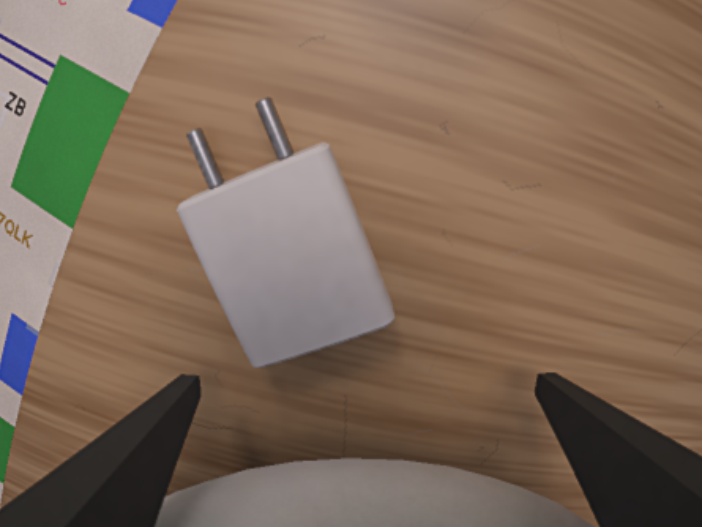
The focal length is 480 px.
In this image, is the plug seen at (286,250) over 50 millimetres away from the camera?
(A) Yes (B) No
(A) Yes
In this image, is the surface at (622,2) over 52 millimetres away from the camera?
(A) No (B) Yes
(B) Yes
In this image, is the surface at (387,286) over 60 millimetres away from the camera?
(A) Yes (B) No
(A) Yes
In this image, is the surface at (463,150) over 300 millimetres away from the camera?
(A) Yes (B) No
(B) No
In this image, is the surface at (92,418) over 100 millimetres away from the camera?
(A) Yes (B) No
(A) Yes
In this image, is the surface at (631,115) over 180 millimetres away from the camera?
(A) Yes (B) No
(B) No
